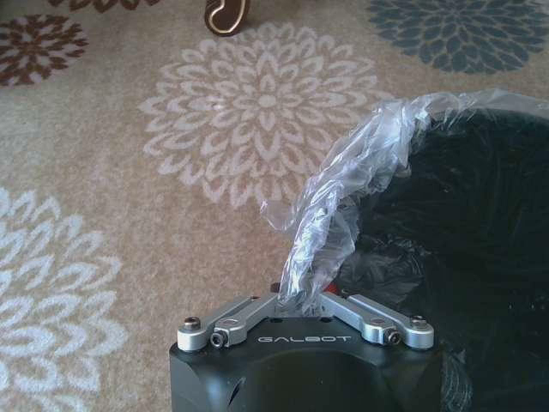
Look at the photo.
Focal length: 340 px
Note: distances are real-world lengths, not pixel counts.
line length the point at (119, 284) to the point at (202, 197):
17 cm
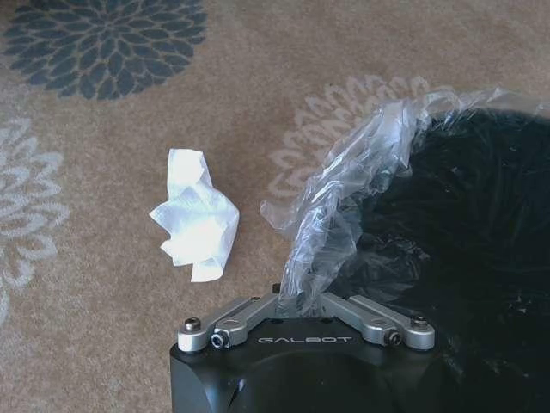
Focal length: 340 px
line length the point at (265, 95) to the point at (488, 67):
45 cm
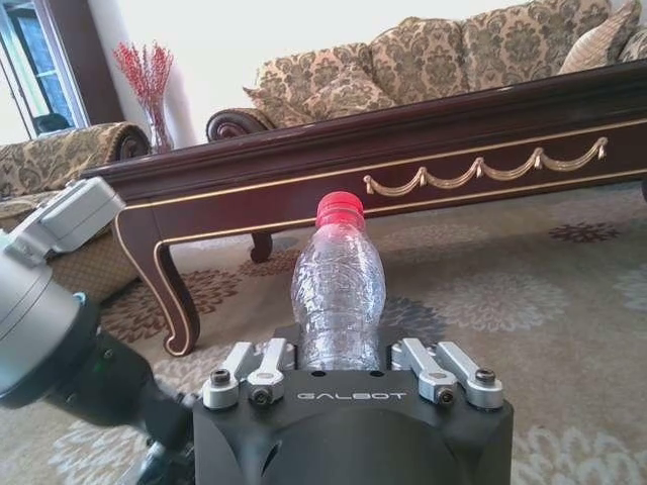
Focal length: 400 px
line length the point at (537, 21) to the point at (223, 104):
202 cm
